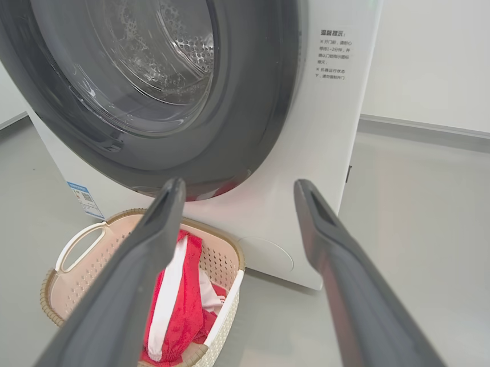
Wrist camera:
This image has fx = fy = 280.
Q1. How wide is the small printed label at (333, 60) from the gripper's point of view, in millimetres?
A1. 33 millimetres.

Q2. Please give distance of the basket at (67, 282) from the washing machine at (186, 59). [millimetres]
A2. 402 millimetres.

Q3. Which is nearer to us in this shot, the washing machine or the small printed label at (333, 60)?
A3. The small printed label.

